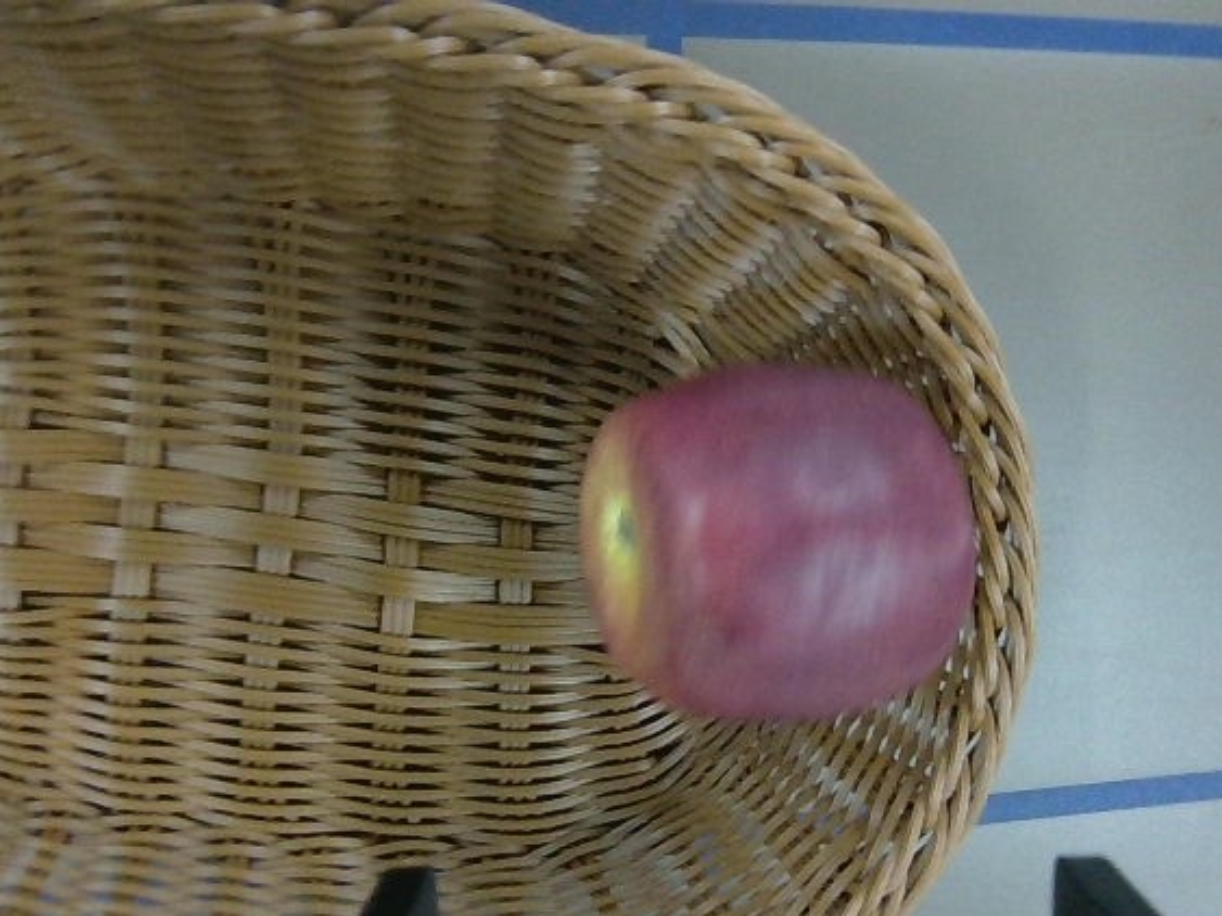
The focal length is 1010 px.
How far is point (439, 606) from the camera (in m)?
0.277
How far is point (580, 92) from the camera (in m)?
0.211
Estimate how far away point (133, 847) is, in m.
0.268
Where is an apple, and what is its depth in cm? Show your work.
Location: (778, 472)
Opposite edges: (580, 542), (973, 542)
Size in the image = 973 − 580 = 393 px
Physical size ≈ 9.3 cm
Distance from the camera = focal length × physical size ÷ size in the image = 1010 × 9.3 ÷ 393 = 23.9 cm
